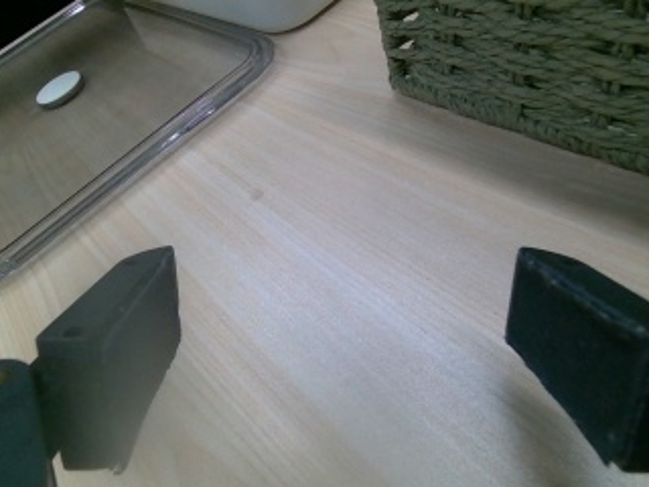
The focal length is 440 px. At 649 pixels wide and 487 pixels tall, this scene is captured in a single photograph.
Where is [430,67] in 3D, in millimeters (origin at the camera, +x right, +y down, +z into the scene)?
(41, -68, 173)

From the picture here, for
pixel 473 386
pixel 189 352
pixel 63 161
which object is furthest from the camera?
pixel 63 161

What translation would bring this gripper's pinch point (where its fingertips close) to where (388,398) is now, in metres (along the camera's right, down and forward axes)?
(0.014, 0.037, 0.009)

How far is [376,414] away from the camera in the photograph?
0.120 m

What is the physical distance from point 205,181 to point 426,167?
0.099 m

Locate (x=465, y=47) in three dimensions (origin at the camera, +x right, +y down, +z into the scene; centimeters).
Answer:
(4.9, -6.8, 15.5)

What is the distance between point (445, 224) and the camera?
0.150 metres

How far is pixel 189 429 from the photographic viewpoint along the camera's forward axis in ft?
0.436

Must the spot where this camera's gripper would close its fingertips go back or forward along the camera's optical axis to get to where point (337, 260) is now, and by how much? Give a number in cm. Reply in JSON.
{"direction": "forward", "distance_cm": 4.1}

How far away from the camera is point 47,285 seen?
190mm

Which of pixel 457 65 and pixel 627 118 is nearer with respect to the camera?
pixel 627 118

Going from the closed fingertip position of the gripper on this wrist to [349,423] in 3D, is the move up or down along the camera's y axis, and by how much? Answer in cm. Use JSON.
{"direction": "down", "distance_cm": 4.3}

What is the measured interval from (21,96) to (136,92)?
129 mm

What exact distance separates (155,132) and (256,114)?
0.056 meters

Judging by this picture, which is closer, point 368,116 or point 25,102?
point 368,116

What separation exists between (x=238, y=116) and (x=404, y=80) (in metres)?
0.086

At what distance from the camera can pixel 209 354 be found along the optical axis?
14.6 centimetres

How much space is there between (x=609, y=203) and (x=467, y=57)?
2.66 inches

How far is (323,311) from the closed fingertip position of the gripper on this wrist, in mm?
35

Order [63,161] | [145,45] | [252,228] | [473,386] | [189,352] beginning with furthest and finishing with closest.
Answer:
[145,45]
[63,161]
[252,228]
[189,352]
[473,386]

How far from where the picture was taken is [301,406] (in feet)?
0.418

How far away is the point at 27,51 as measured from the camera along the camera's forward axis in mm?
385

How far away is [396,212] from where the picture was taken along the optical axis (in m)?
0.159

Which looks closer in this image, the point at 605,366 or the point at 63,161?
the point at 605,366

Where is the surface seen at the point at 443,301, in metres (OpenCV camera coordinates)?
(0.036, 0.017, 0.134)

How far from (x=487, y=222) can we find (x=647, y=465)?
90 mm

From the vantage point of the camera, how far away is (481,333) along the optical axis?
4.94 inches
